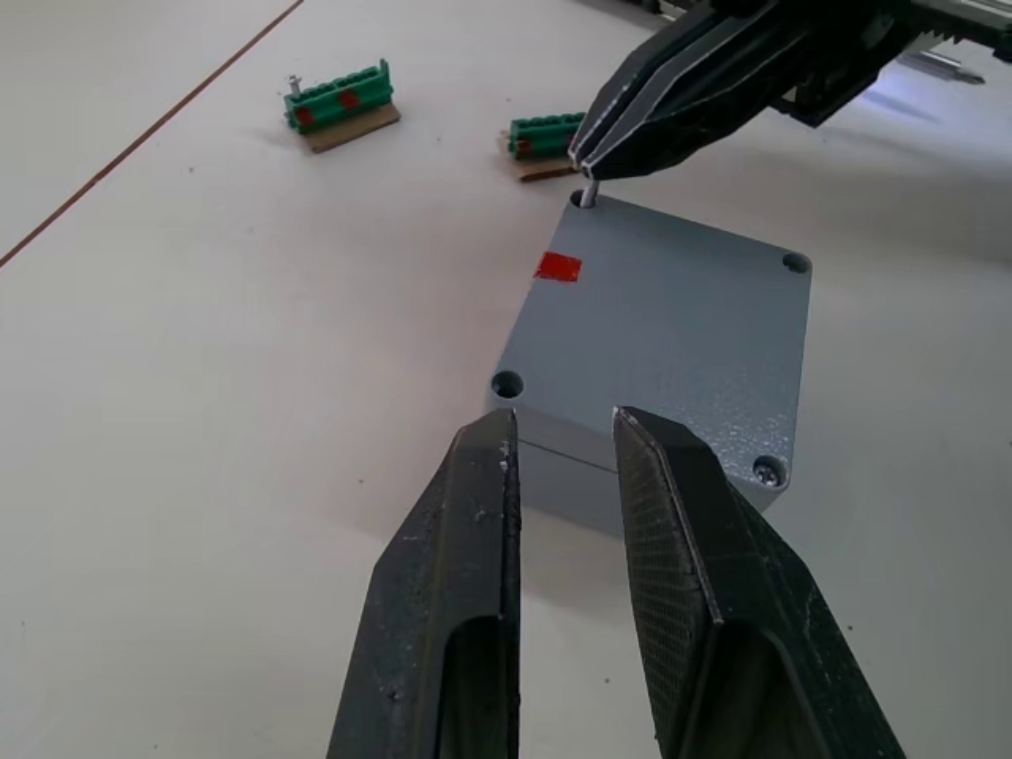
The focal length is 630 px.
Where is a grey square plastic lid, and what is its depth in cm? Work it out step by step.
Pixel: (680, 323)
Opposite edges: (522, 308), (797, 388)
Apparent size = sqrt((797 - 522)^2 + (388 - 308)^2) = 286 px
Physical size: about 7.2 cm
Depth = focal length * physical size / apparent size = 630 * 7.2 / 286 = 15.9 cm
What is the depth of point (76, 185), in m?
0.251
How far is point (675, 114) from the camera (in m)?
0.155
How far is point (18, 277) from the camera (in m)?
0.226
